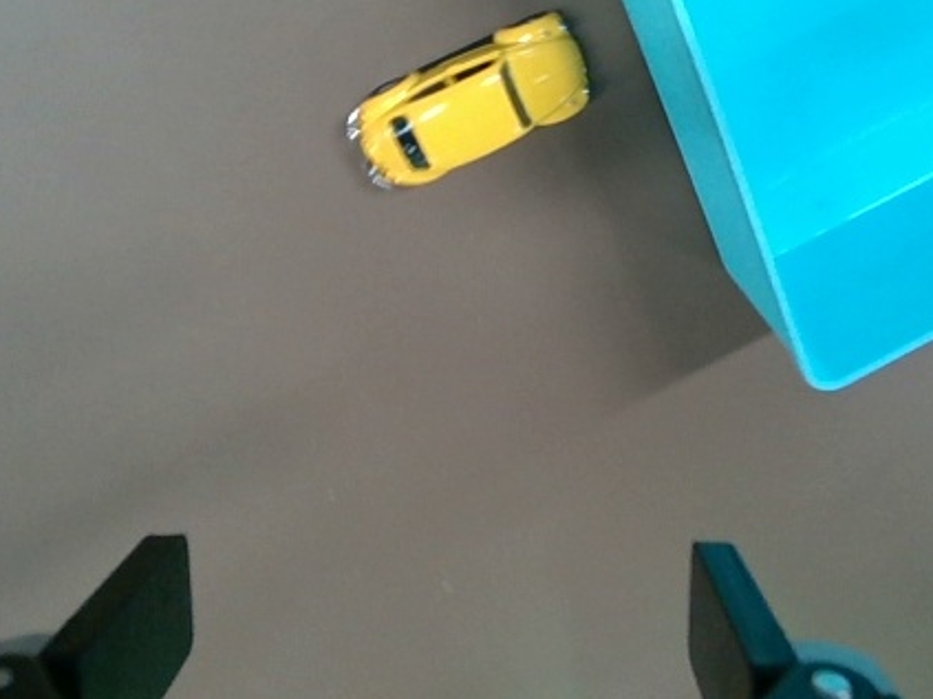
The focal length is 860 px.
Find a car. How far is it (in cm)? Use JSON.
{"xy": [473, 104], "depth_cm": 37.3}
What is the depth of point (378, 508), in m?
0.477
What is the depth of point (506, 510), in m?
0.495
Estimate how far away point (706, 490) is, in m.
0.519
